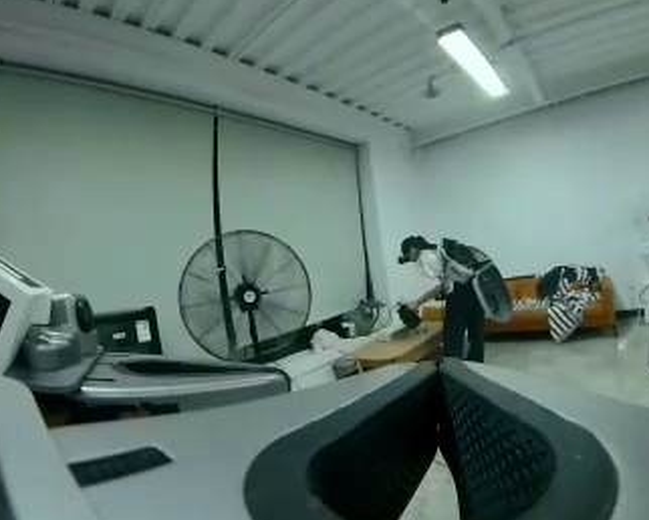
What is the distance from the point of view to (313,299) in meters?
3.070

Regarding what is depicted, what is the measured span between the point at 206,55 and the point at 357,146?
6.343 ft

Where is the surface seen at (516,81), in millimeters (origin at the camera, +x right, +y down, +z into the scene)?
(1928, -1904, 2414)

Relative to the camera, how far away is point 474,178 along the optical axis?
132.54 inches

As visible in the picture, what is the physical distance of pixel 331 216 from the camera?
3.260m

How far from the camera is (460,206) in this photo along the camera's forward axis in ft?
11.635

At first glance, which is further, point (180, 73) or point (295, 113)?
point (295, 113)

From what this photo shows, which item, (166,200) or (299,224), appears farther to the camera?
(299,224)

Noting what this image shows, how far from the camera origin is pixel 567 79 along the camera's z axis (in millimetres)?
2203

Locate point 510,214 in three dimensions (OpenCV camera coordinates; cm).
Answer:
(214.7, -49.7, 307.1)

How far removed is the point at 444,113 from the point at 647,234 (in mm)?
2729

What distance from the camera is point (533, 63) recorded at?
205.1 centimetres

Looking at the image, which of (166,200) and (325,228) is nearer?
(166,200)

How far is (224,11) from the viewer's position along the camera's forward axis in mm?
1722

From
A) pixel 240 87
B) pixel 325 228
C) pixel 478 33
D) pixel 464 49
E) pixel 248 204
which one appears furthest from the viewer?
pixel 325 228

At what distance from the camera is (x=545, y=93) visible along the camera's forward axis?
2.430m

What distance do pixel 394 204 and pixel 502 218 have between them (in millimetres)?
1349

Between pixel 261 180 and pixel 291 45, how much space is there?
3.828 ft

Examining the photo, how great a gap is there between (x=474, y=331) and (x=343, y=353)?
119.2cm

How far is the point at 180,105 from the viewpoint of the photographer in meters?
2.296

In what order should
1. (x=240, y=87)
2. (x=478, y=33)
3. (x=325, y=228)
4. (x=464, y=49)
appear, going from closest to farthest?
1. (x=464, y=49)
2. (x=478, y=33)
3. (x=240, y=87)
4. (x=325, y=228)

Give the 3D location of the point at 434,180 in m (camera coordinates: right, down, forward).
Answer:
(1.426, -1.060, 3.785)

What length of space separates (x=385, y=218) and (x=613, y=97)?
3.017 meters
